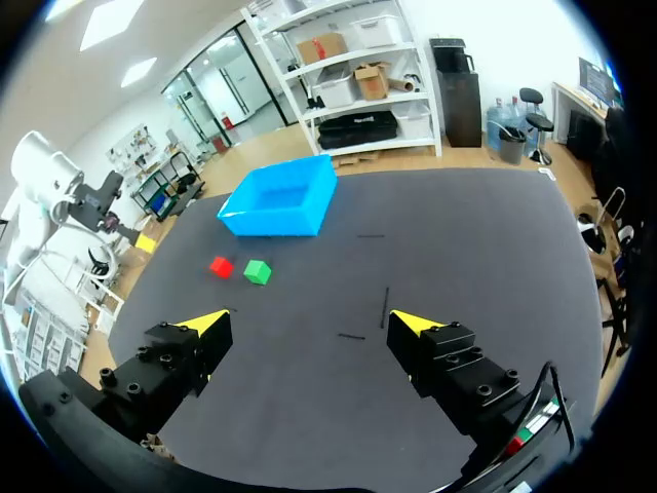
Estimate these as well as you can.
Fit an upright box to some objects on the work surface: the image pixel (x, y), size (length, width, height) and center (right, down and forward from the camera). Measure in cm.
green cube: [258, 272], [3.6, 3.5, 2.8], [-11.8, 4.8, 35.8] cm

